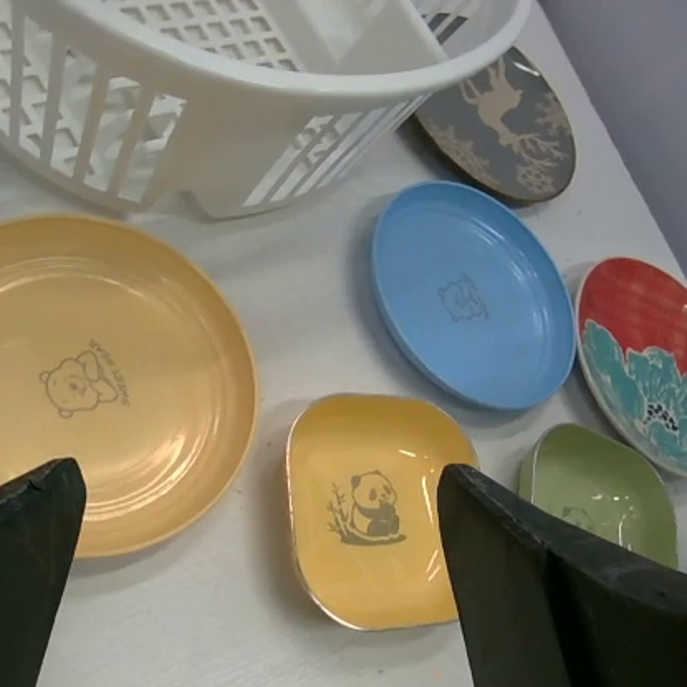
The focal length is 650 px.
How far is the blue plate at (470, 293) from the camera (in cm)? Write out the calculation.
True size ~ 19.5 cm
Edges: (385, 210), (560, 385)
Size in pixels = sqrt((560 - 385)**2 + (385 - 210)**2) = 247 px
Depth = focal length * true size / size in pixels = 650 * 19.5 / 247 = 51.3 cm
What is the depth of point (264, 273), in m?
0.458
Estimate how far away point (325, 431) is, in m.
0.422
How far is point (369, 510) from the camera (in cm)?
42.7
